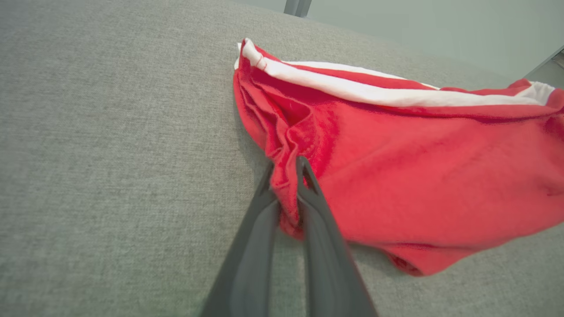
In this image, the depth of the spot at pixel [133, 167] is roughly 108 mm.
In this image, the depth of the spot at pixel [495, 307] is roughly 121 mm.
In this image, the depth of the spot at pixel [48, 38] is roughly 141 mm.
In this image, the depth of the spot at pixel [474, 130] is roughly 166 mm.
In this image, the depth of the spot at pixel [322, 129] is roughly 143 mm.
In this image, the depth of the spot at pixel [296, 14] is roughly 569 mm.
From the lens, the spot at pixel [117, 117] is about 120 mm away.
